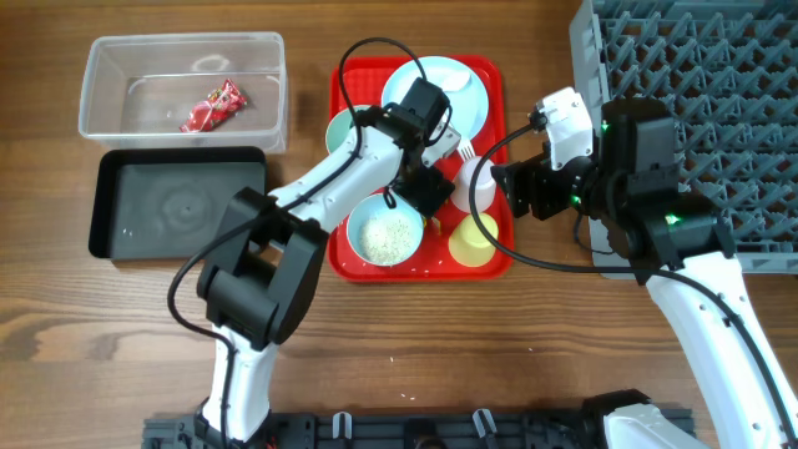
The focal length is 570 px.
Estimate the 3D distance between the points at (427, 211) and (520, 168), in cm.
23.0
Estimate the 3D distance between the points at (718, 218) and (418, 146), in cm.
31.7
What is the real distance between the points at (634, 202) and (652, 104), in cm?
9.5
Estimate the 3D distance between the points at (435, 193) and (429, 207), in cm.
2.2
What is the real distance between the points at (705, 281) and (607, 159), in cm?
14.7
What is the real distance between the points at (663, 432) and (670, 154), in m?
0.30
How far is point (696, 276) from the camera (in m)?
0.46
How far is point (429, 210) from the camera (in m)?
0.84
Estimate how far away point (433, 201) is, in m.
0.84
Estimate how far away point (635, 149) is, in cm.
51.1
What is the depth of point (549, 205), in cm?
64.4
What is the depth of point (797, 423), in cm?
40.9
